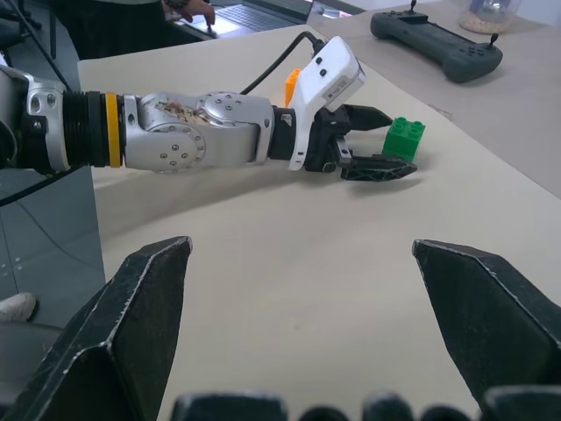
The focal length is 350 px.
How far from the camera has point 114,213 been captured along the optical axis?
304 mm

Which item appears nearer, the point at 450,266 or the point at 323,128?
the point at 450,266

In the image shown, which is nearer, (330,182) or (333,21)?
(330,182)

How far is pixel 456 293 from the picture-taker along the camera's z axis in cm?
8.1

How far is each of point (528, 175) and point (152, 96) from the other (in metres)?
0.353

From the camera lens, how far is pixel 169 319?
0.266 ft

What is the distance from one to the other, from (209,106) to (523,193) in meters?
0.294

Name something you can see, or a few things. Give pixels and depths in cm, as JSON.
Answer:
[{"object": "green cube", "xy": [403, 137], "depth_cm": 32.6}]

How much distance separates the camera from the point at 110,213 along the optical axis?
0.996 feet

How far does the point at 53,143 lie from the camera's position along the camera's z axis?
24.2 centimetres

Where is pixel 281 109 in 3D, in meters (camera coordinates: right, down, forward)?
(0.004, -0.088, 0.302)

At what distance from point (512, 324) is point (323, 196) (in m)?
0.257

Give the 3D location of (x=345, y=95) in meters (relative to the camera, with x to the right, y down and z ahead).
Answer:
(0.054, -0.091, 0.274)

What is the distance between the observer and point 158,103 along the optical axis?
0.263 m

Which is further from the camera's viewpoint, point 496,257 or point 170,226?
point 170,226

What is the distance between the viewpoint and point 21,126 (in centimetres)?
23.4

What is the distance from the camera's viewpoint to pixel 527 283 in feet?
0.218

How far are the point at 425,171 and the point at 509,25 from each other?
47.0 cm
